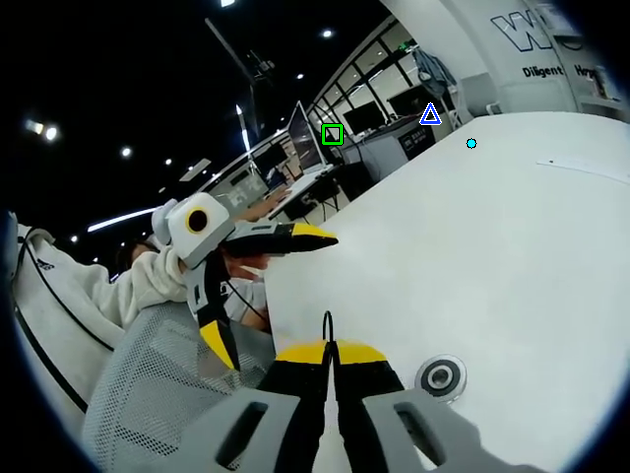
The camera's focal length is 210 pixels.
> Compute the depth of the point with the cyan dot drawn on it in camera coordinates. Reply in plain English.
Looks like 0.480 meters.
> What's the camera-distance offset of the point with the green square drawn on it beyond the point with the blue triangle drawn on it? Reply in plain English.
About 2.526 meters further away.
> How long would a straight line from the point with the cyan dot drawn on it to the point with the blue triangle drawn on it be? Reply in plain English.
Roughly 1.748 meters in a straight line.
